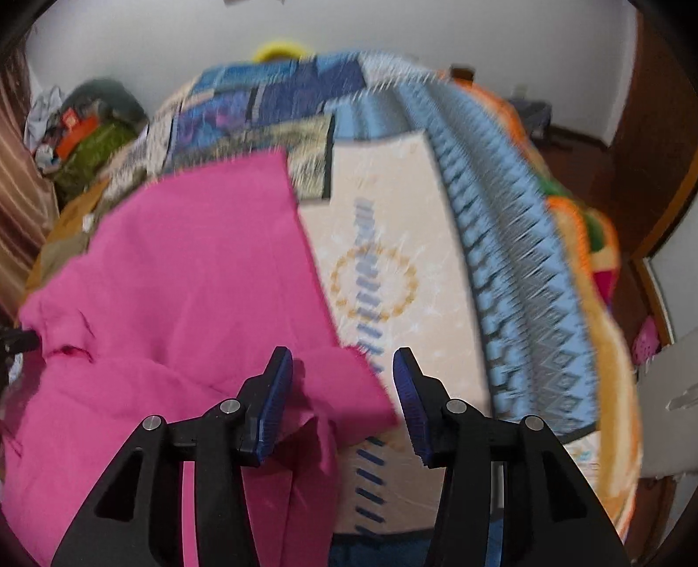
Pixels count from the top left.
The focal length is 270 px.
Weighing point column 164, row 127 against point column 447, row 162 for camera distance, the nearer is point column 447, row 162.
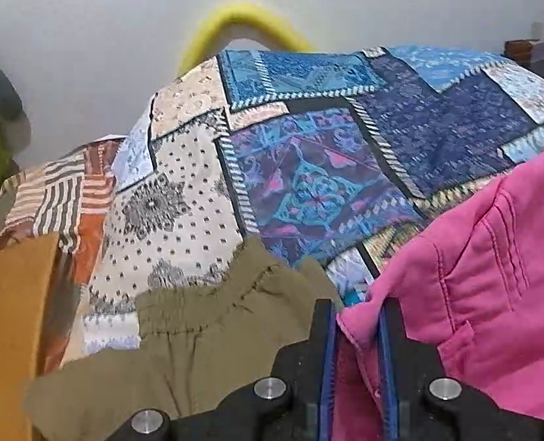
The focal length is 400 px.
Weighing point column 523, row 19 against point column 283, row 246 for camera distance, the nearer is point column 283, row 246.
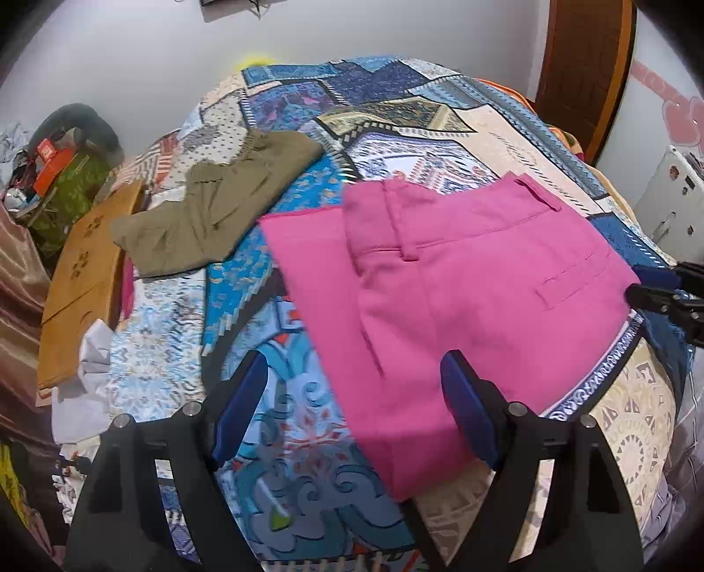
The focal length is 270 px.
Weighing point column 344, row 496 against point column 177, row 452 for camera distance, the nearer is point column 177, row 452.
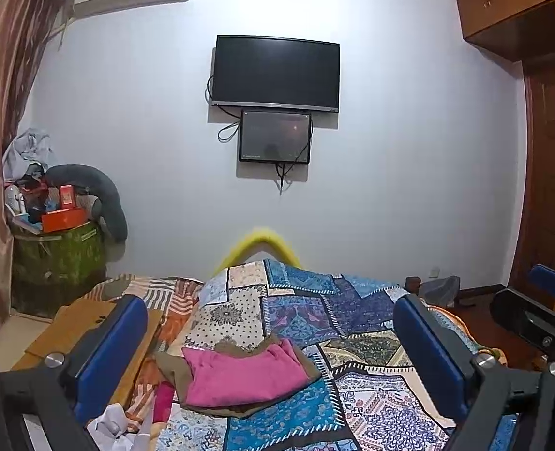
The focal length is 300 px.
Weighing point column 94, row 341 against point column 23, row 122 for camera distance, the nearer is point column 94, row 341.
